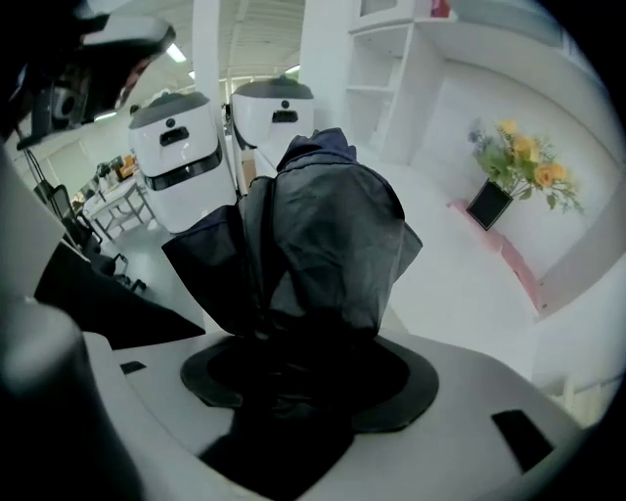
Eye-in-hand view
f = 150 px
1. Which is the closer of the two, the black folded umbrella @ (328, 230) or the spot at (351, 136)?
the black folded umbrella @ (328, 230)
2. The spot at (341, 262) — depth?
7.1 cm
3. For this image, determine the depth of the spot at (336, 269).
7.2 cm
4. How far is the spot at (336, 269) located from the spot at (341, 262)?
0.4 cm
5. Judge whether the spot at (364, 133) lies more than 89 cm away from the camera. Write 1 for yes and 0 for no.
0
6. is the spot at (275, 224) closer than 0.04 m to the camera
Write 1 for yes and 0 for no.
0
